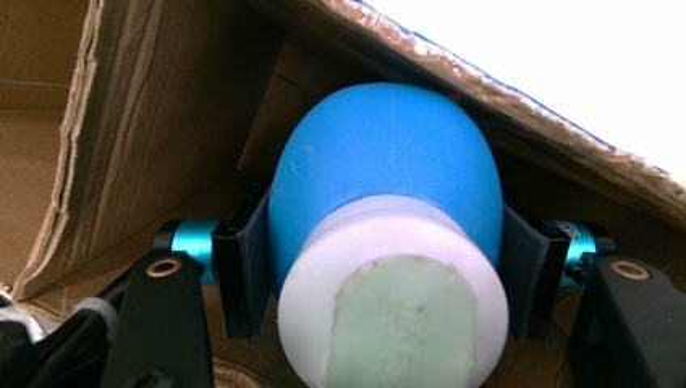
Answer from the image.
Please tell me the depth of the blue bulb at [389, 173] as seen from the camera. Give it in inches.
It's 3.1 in away.
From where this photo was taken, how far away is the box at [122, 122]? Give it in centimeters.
I'd say 9.3 cm.
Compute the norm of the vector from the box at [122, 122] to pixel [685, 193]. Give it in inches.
About 5.1 in.
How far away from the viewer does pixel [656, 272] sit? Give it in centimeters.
Its depth is about 7.1 cm.
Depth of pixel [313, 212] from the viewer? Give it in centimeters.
Depth: 8.3 cm.
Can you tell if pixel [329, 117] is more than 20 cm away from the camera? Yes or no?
no
